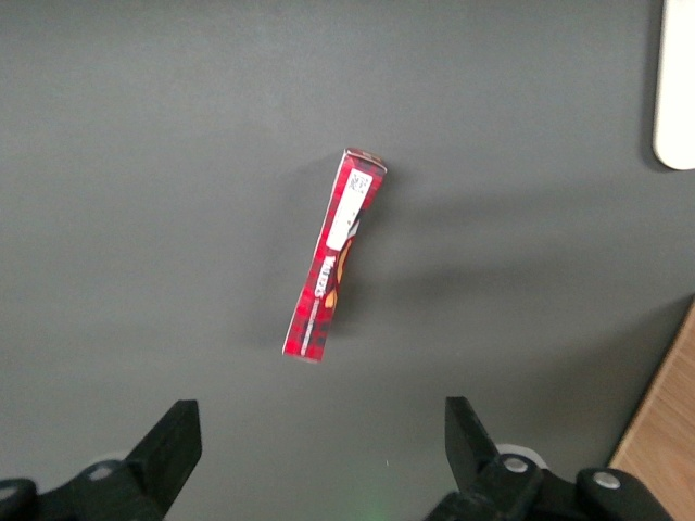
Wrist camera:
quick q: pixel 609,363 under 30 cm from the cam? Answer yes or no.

no

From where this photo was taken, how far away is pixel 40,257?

That's 50.6 cm.

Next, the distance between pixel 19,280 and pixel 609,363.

roughly 74.9 cm

